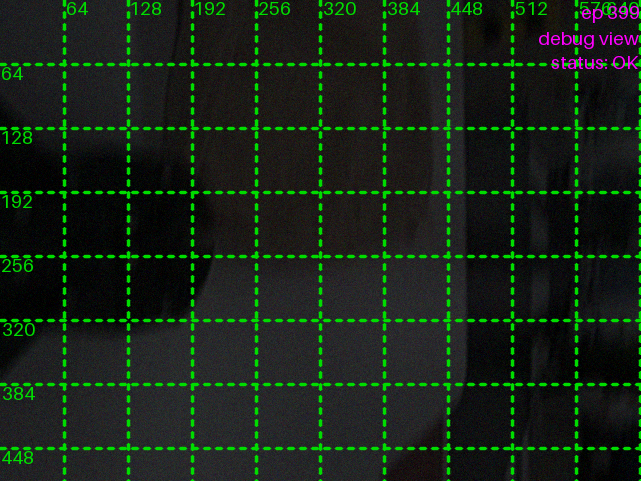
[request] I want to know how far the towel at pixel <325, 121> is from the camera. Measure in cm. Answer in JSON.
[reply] {"value_cm": 30}
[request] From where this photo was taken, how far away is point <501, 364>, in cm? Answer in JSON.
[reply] {"value_cm": 443}
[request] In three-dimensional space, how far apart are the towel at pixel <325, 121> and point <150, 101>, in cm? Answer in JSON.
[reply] {"value_cm": 12}
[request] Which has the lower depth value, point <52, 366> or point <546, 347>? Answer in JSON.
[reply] {"value": "point <52, 366>"}
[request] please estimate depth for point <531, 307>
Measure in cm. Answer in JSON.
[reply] {"value_cm": 598}
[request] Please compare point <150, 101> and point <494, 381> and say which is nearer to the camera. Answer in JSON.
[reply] {"value": "point <150, 101>"}
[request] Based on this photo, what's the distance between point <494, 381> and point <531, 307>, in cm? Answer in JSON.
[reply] {"value_cm": 221}
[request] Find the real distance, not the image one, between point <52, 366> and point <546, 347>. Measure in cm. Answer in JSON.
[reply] {"value_cm": 819}
